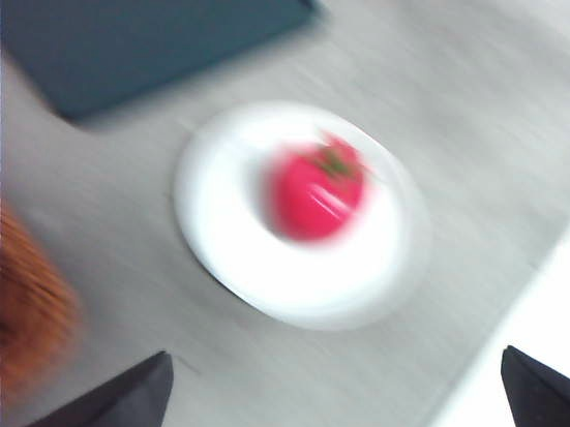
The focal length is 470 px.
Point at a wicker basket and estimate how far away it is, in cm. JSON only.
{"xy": [37, 302], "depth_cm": 23.8}
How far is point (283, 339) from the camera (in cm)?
33.6
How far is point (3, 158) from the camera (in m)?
0.317
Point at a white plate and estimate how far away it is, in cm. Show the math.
Pixel: (341, 281)
Endpoints: (194, 137), (406, 289)
Size in pixels = sqrt((406 - 194)^2 + (289 - 137)^2) = 261 px
Real size ≈ 21.1 cm
Depth = focal length * real size / size in pixels = 470 * 21.1 / 261 = 38.0 cm
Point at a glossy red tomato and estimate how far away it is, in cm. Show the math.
Pixel: (316, 185)
Endpoints: (302, 150), (332, 232)
Size in pixels = sqrt((332 - 302)^2 + (232 - 150)^2) = 87 px
Real size ≈ 6.1 cm
Depth = focal length * real size / size in pixels = 470 * 6.1 / 87 = 33.0 cm
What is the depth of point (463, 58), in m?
0.533
